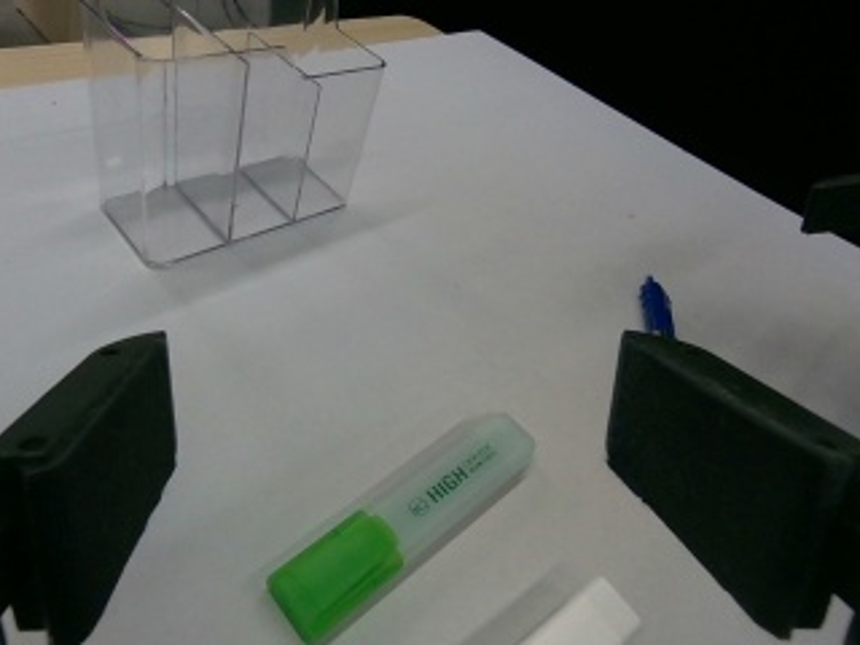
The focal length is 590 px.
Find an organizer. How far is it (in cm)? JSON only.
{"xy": [235, 84], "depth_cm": 23.6}
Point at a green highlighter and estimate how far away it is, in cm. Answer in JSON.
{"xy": [444, 487], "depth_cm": 21.4}
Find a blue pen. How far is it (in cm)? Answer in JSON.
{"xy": [654, 296], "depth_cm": 33.6}
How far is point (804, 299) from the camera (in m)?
0.387
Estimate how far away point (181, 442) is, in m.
0.220
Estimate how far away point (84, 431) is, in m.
0.067
